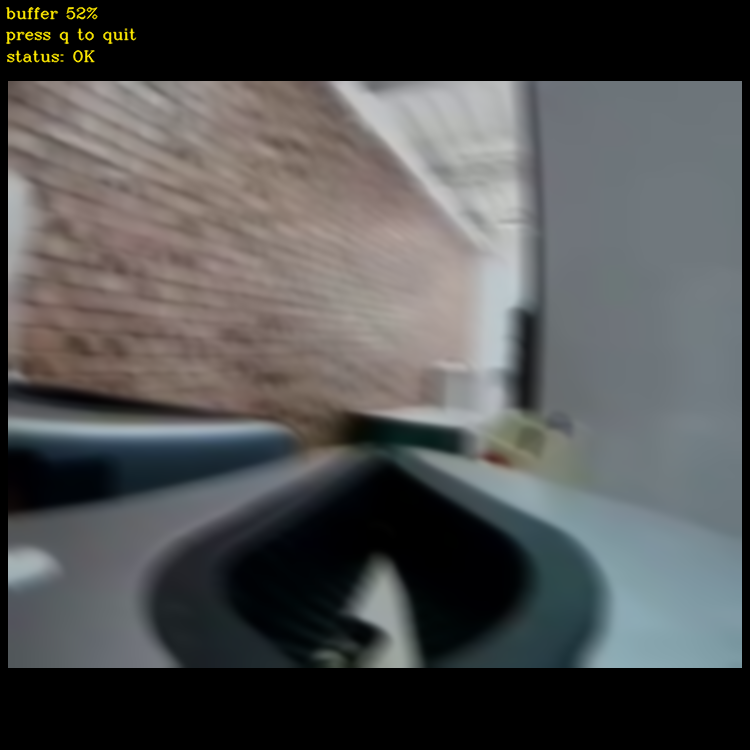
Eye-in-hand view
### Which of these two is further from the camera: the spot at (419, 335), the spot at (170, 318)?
The spot at (419, 335), by depth.

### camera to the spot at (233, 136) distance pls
The spot at (233, 136) sits about 1.22 m away.

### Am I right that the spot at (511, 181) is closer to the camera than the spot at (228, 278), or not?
No

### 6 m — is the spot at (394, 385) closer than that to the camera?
Yes

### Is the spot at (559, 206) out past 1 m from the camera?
No

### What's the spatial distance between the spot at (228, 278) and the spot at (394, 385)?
About 1.70 m.

